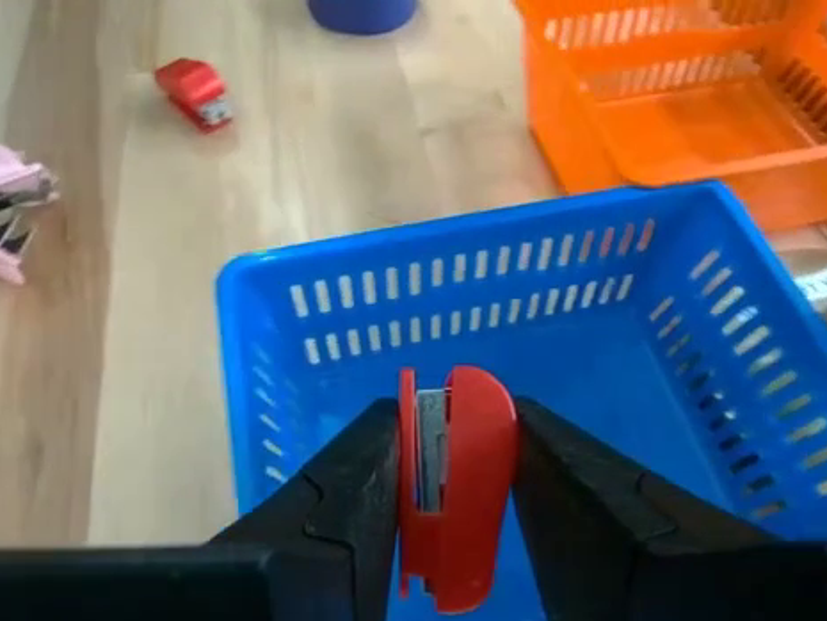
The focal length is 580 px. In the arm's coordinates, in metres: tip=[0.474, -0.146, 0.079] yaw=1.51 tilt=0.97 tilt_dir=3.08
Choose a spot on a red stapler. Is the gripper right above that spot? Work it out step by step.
Red stapler: at (452, 467)
Going straight down, the gripper lands at: (460, 418)
Offset right in the image ≈ -0.003 m
Offset up in the image ≈ -0.013 m
Image right, in the arm's axes = (cos(yaw), sin(yaw)) = (cos(1.51), sin(1.51)) = (0.061, 0.998)
Image up, in the arm's axes = (-sin(yaw), cos(yaw)) = (-0.998, 0.061)
Move = offset right · image right + offset up · image up = -0.003 · (0.061, 0.998) + (-0.013) · (-0.998, 0.061) = (0.013, -0.004) m
Target = tip + move = (0.474, -0.146) + (0.013, -0.004) = (0.487, -0.150) m
Distance to move = √(0.013² + (-0.004)²) = 0.014 m
Lined up (within 0.02 m)? 0.014 < 0.02, so yes
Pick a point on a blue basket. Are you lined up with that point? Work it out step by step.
Blue basket: at (573, 287)
Going straight down, the gripper lands at: (460, 418)
Offset right in the image ≈ 0.047 m
Offset up in the image ≈ 0.075 m
Image right, in the arm's axes = (cos(yaw), sin(yaw)) = (cos(1.51), sin(1.51)) = (0.061, 0.998)
Image up, in the arm's axes = (-sin(yaw), cos(yaw)) = (-0.998, 0.061)
Move = offset right · image right + offset up · image up = 0.047 · (0.061, 0.998) + 0.075 · (-0.998, 0.061) = (-0.072, 0.051) m
Target = tip + move = (0.474, -0.146) + (-0.072, 0.051) = (0.402, -0.095) m
Distance to move = √((-0.072)² + 0.051²) = 0.088 m
Lined up (within 0.02 m)? 0.088 ≥ 0.02, so no
